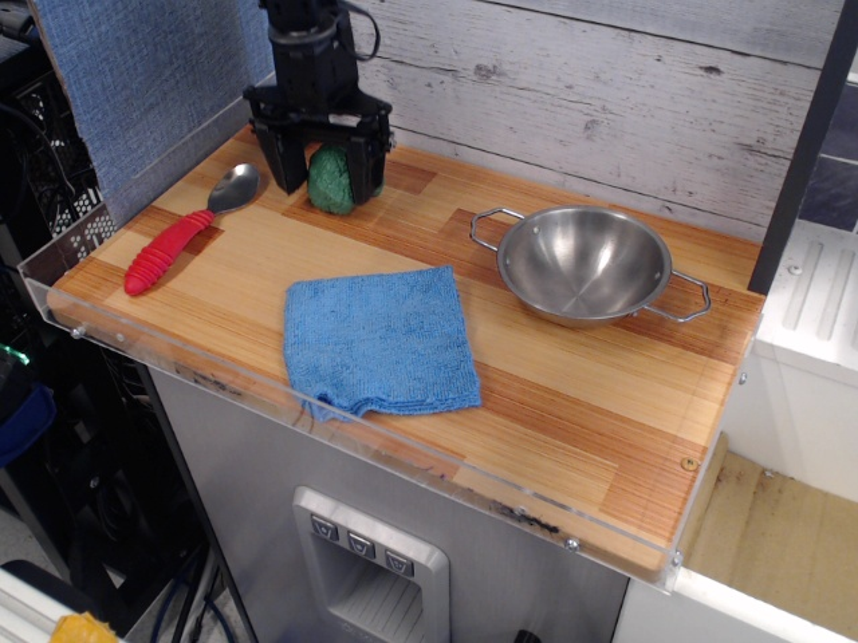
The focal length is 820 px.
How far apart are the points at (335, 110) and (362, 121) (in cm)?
1.9
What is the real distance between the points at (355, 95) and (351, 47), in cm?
3.0
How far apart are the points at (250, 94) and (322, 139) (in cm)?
5.4
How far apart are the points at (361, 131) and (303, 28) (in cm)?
6.8
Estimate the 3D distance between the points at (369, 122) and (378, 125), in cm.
1.0
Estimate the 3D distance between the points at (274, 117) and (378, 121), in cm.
7.5
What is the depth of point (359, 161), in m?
0.50
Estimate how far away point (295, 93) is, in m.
0.49
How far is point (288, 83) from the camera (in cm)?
48.7
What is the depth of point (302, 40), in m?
0.46
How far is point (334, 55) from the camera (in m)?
0.48
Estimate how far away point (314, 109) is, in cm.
49.1
